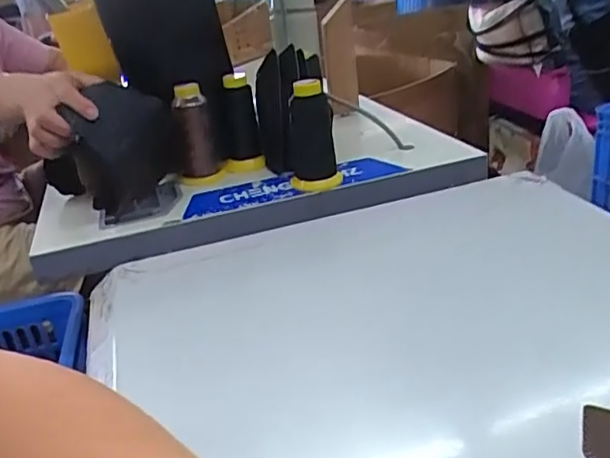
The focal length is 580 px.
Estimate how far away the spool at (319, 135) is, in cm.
68.9
